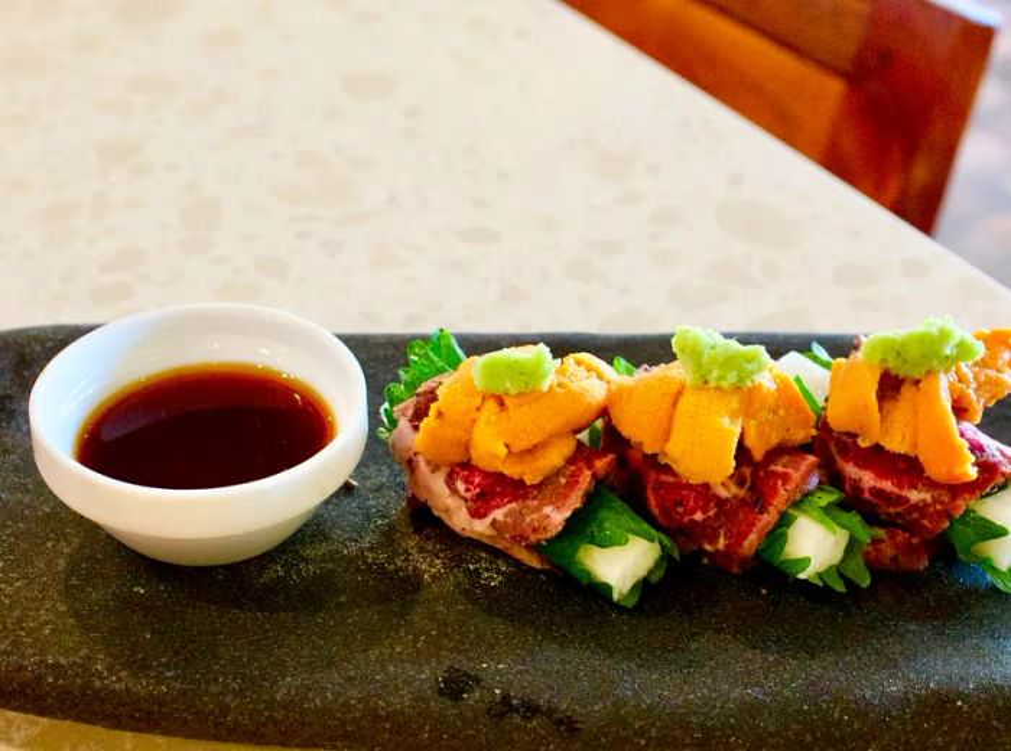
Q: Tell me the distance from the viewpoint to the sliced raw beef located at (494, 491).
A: It's roughly 37.7 centimetres from the lens.
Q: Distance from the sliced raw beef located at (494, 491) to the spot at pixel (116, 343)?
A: Somewhere around 9.6 centimetres.
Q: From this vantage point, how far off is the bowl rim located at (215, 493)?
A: About 35.3 centimetres.
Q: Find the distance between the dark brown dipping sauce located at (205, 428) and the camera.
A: Approximately 39.1 centimetres.
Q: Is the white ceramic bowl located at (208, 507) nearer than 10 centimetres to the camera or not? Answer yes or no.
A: No.
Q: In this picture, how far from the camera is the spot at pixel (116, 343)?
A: 39.6 centimetres.
